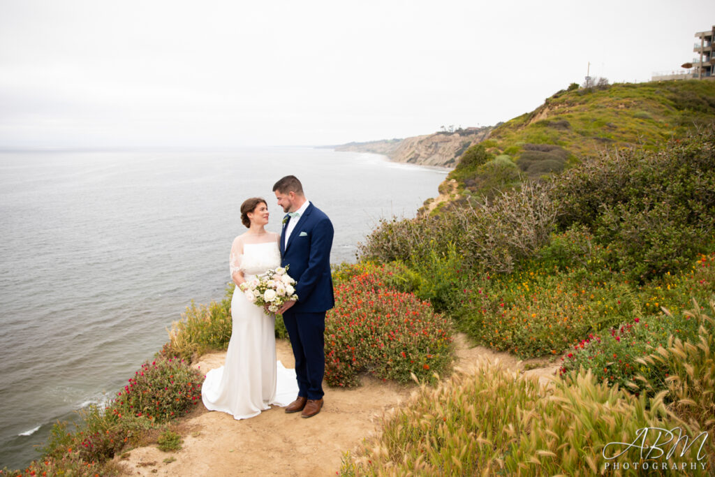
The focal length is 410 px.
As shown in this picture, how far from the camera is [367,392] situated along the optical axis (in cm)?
646

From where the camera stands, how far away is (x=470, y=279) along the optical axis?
899 centimetres

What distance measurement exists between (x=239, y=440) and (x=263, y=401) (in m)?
0.83

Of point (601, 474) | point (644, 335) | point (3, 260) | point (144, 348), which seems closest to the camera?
point (601, 474)

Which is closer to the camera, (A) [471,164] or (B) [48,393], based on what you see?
(B) [48,393]

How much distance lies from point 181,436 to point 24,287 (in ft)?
68.2

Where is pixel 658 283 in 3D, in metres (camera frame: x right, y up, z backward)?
(5.40, -0.80, -7.39)

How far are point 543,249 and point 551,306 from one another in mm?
2632

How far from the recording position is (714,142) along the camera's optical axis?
31.5ft

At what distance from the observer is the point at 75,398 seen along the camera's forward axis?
11.1 m

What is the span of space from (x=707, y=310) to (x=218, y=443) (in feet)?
19.6

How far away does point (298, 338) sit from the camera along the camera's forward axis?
593cm

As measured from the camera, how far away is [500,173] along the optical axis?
2291 cm

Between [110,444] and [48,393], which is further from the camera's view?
[48,393]

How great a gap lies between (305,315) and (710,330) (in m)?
4.45

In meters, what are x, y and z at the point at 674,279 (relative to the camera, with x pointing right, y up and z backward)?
(5.42, -0.69, -7.05)

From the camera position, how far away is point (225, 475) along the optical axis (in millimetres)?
4688

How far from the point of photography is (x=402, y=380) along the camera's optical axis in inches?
252

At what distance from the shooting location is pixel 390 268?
970 cm

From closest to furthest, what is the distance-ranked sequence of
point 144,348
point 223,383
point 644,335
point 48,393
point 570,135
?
point 644,335 → point 223,383 → point 48,393 → point 144,348 → point 570,135

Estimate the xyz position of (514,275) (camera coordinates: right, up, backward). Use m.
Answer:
(3.46, -0.82, -9.08)

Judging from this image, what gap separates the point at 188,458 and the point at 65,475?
1.26 m
